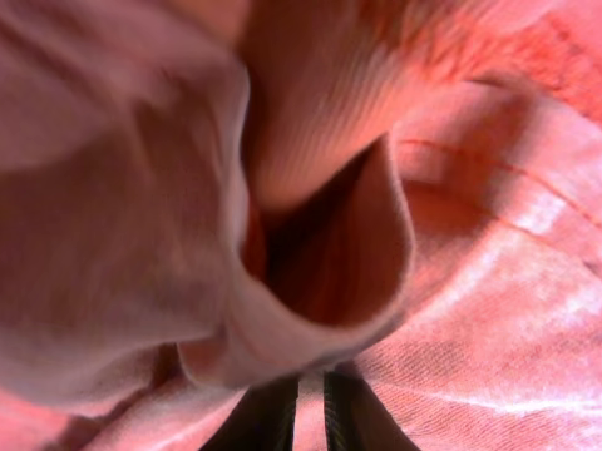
1. What depth does the camera see pixel x=174, y=333 at? Tell me briefly.
Pixel x=174, y=333 sits 9.6 cm from the camera.
2. Compare the depth of pixel x=432, y=313 and pixel x=141, y=432. Which is farther? Tell me briefly.
Between pixel x=432, y=313 and pixel x=141, y=432, the more distant from the lens is pixel x=141, y=432.
3. How far away from the viewer does pixel x=119, y=385 sit? Tell me briefly.
In this image, the depth of pixel x=119, y=385 is roughly 11.1 cm.
